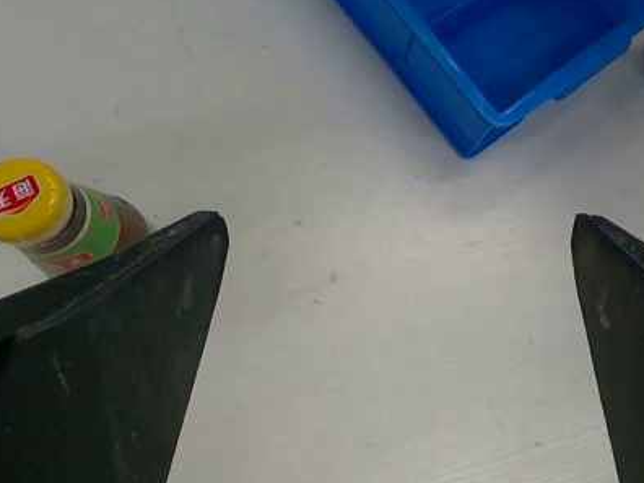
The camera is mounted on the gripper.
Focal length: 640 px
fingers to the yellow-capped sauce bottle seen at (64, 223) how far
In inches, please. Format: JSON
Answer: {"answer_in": 6.8}
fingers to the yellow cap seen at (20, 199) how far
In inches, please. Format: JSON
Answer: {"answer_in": 6.7}
